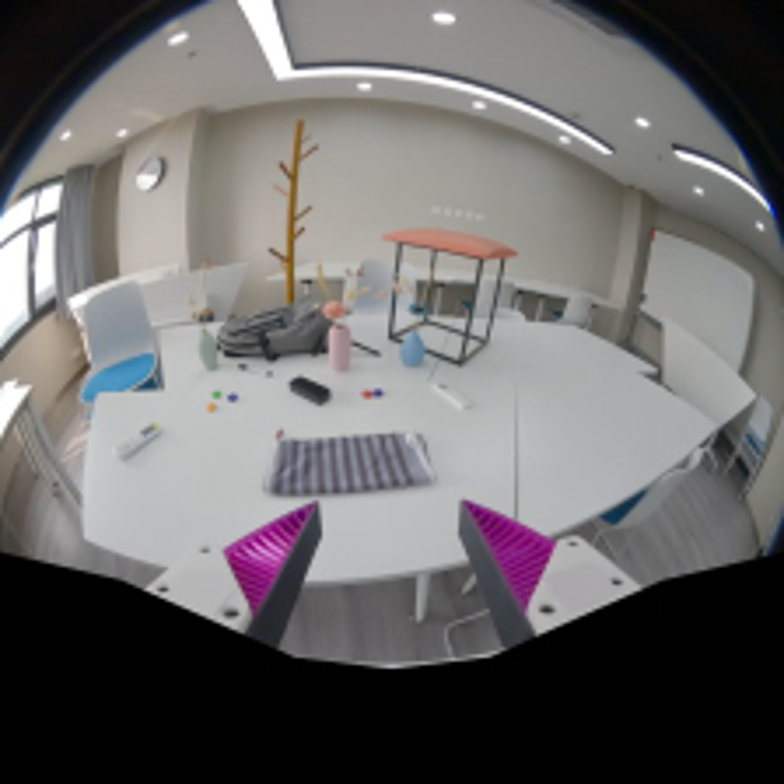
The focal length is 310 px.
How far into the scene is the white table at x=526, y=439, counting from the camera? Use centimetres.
79.6 centimetres
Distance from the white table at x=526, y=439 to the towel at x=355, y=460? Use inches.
18.8 inches
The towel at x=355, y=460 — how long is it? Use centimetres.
35.3 centimetres
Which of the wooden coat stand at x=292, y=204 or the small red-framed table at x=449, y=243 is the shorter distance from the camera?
The small red-framed table
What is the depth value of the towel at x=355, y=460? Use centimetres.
67.0 centimetres
